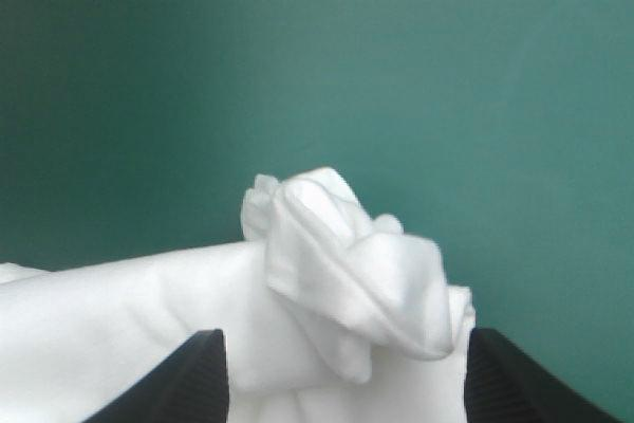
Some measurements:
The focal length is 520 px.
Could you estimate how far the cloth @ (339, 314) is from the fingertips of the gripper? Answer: Close to 1.8cm.
